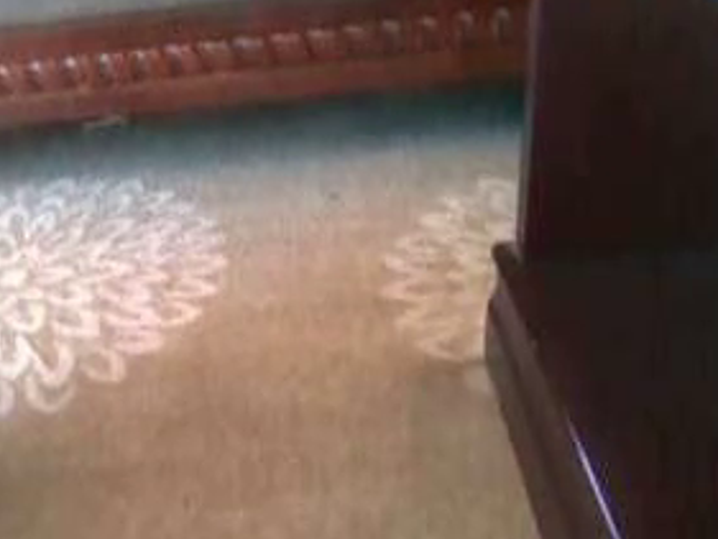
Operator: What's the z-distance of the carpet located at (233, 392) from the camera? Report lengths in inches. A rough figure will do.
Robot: 26
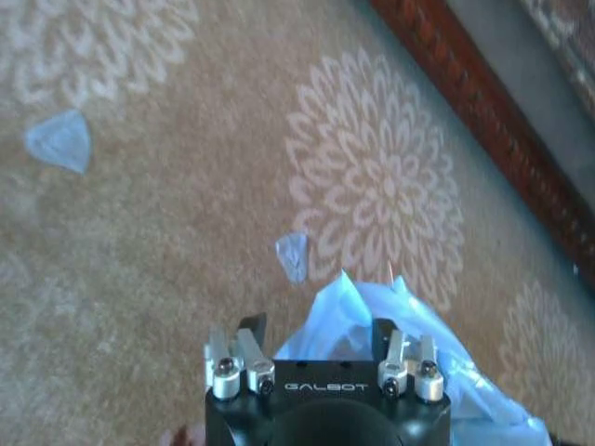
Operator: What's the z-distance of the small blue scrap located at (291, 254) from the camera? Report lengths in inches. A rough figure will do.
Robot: 18
